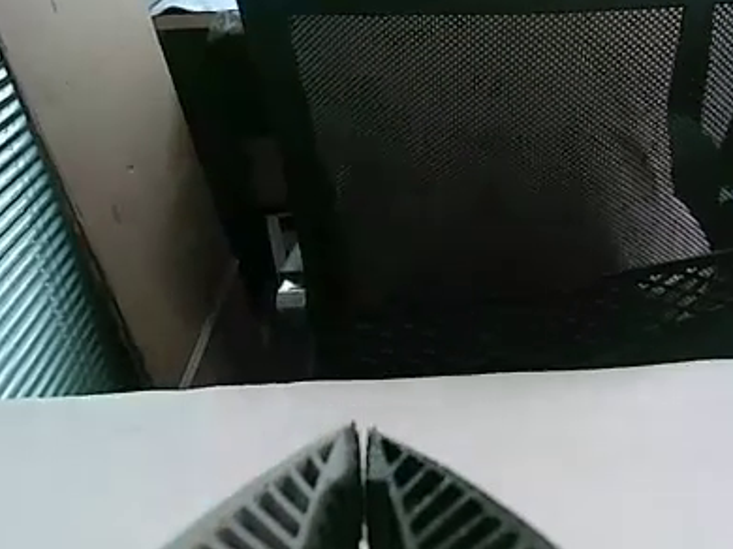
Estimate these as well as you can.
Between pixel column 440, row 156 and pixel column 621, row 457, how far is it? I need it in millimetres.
I'd say 352 mm.
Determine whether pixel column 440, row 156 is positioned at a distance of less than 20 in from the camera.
nope
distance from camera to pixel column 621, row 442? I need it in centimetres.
Roughly 43.3 cm.
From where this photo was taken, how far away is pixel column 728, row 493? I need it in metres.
It's 0.393 m away.
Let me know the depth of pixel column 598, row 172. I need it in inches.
27.8 in, roughly.
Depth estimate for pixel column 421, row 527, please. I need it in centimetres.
It's about 11.0 cm away.
